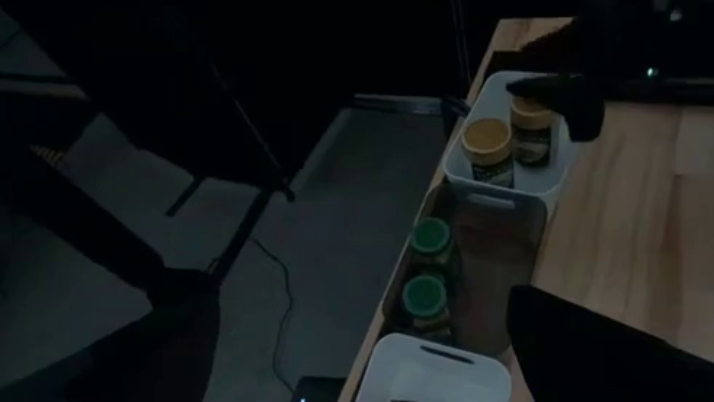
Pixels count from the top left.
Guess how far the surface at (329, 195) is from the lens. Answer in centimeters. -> 195.5 cm
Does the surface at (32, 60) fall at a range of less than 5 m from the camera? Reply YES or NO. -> YES
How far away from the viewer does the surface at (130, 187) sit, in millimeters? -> 2395 mm
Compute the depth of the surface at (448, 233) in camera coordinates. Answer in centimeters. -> 51.5 cm
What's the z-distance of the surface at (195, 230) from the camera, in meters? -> 2.067 m
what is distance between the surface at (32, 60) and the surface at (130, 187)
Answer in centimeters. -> 222.8 cm
